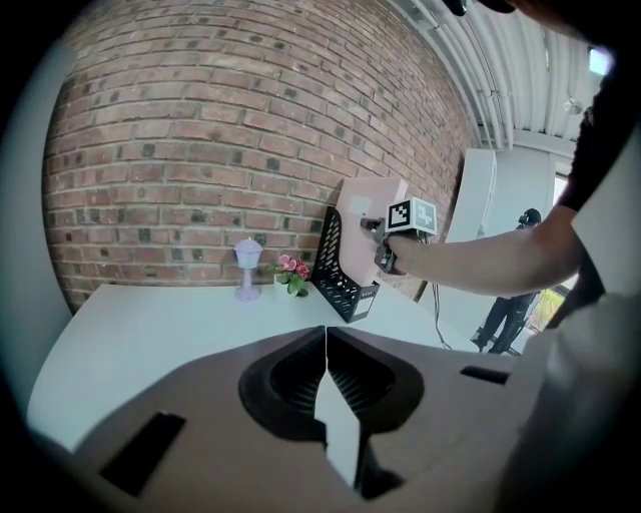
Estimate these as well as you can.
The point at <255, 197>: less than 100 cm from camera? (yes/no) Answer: Yes.
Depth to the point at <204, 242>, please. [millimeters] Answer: 382 mm.
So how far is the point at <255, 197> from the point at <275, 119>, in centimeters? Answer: 24.1 cm.
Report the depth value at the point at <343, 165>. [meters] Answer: 0.498 m.
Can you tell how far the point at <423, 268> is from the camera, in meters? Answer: 0.249 m.
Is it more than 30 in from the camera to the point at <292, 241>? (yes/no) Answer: No.
